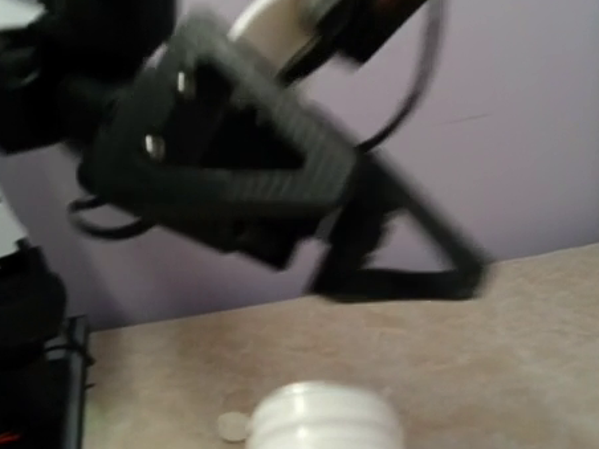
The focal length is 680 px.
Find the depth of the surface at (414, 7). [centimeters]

25.9 centimeters.

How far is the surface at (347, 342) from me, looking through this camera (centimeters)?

65.6 centimeters.

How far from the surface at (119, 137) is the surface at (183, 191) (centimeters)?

2.9 centimeters.

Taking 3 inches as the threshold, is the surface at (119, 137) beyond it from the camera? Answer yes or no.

Yes.

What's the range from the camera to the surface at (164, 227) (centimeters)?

22.6 centimeters.

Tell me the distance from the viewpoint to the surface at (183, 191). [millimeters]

186 millimeters.

